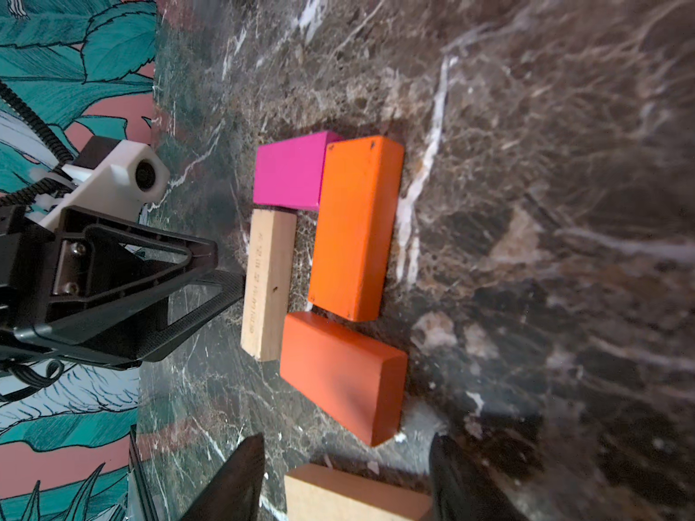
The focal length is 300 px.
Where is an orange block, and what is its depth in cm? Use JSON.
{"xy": [363, 162], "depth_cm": 10.6}
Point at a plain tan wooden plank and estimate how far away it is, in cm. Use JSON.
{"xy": [273, 225], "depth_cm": 15.2}
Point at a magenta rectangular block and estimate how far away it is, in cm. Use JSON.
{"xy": [289, 167], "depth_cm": 14.0}
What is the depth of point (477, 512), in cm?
6.4
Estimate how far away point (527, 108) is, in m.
0.082
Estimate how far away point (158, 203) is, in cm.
40.0
